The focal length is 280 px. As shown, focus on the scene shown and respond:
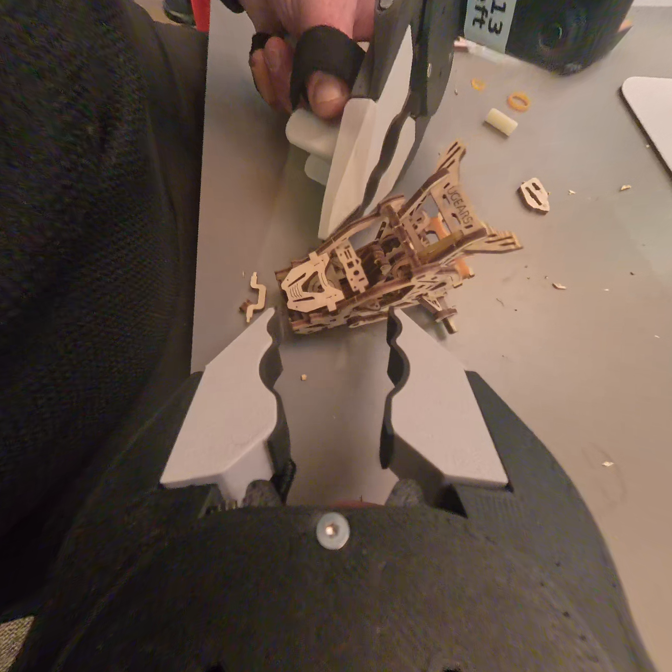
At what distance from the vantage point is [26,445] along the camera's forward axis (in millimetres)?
101

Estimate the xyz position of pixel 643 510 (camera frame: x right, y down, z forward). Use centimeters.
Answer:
(16.5, 9.3, 15.1)

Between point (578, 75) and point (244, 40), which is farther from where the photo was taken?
point (578, 75)

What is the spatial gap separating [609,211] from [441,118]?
156 mm

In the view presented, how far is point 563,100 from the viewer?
268mm

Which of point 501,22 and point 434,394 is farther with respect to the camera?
point 501,22

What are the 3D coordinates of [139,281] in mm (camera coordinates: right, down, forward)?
(-94, -26, 134)

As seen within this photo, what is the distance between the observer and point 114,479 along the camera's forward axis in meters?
0.061

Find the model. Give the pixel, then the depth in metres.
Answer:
(392,261), 0.146 metres

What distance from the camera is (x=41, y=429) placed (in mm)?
104

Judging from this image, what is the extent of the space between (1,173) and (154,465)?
0.088 m

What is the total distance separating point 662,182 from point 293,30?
1.046 feet

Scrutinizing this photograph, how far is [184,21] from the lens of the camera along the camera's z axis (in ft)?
4.285

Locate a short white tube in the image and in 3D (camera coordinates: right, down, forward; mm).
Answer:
[501,121], at (139, -180, 238)

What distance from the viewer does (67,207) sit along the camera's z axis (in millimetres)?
93

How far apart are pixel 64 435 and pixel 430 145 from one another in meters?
0.293

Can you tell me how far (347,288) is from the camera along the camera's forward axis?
15.2cm

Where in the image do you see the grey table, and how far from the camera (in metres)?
(545, 364), 0.174 metres

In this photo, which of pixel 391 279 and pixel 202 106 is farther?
pixel 202 106

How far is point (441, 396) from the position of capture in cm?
8.2
